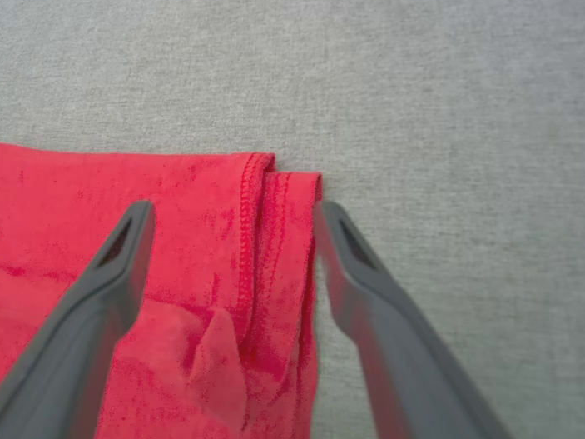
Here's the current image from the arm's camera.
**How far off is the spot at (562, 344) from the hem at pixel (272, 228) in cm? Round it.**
11 centimeters

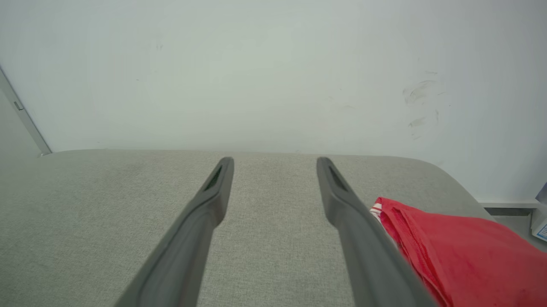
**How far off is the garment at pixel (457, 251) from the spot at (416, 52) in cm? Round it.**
51 centimeters

